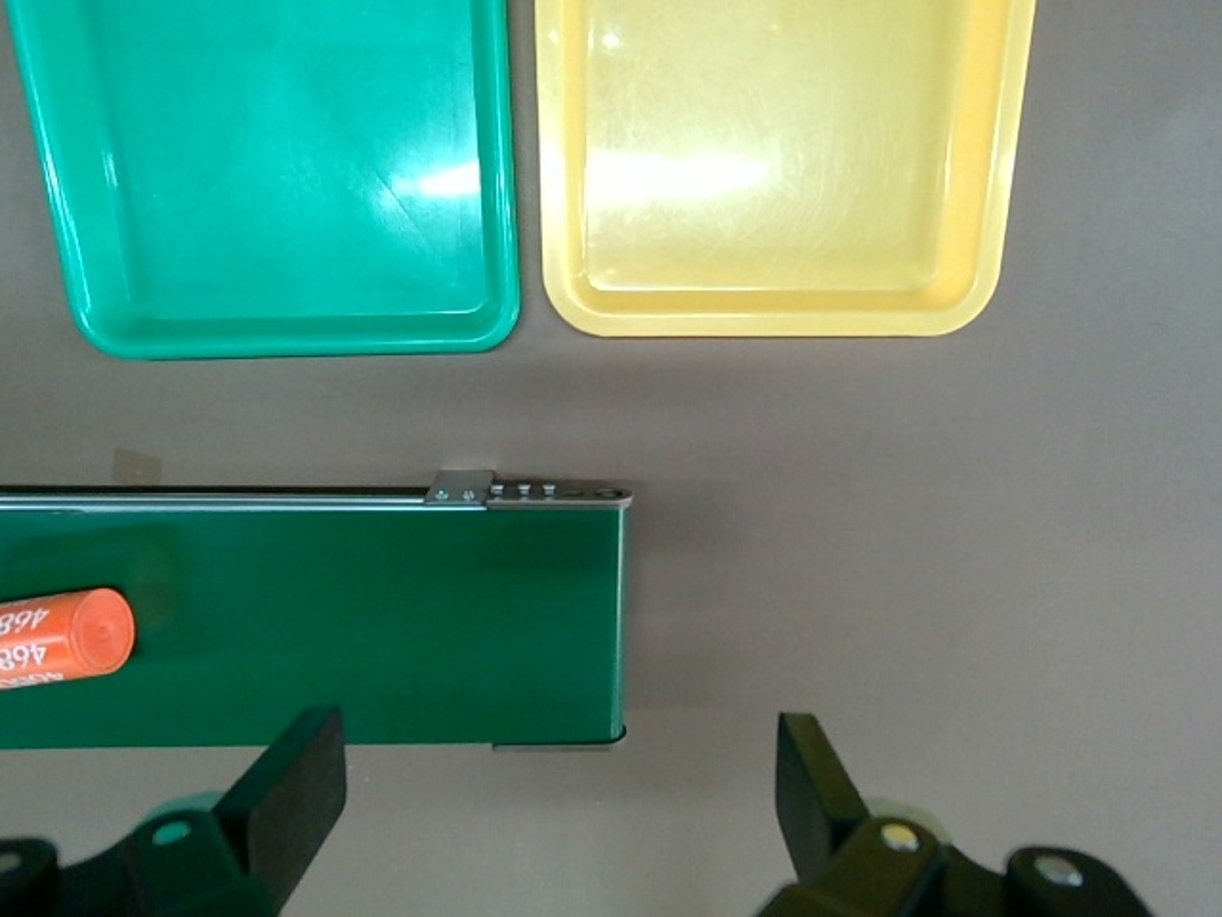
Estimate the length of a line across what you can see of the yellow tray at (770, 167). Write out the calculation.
True size ≈ 26.4 cm
Opposite edges: (543, 168), (1011, 168)
Apparent size = 1011 - 543 = 468 px
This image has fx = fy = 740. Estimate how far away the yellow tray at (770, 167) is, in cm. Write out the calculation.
Depth = focal length * true size / apparent size = 740 * 26.4 / 468 = 41.7 cm
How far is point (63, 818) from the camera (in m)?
0.53
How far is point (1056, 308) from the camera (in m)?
0.46
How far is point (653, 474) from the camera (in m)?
0.48
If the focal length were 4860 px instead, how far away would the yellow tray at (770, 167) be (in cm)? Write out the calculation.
Depth = focal length * true size / apparent size = 4860 * 26.4 / 468 = 274.2 cm
